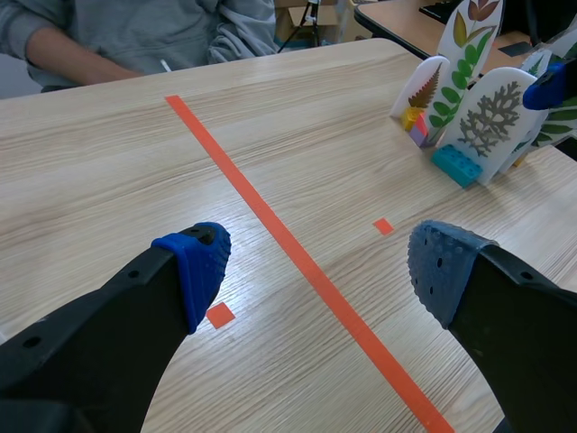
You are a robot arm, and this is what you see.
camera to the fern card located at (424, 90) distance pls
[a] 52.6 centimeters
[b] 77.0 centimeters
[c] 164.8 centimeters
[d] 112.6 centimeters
[a] 52.6 centimeters
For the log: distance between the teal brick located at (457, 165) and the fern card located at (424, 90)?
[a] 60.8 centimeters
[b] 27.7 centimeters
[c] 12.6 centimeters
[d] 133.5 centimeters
[c] 12.6 centimeters
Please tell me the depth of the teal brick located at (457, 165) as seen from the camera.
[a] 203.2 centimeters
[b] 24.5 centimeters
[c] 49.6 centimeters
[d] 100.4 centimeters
[c] 49.6 centimeters
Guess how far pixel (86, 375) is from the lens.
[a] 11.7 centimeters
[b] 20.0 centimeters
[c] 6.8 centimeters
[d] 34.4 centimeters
[c] 6.8 centimeters
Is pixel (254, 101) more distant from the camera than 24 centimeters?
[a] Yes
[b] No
[a] Yes
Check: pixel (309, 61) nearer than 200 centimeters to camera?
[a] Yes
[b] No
[a] Yes
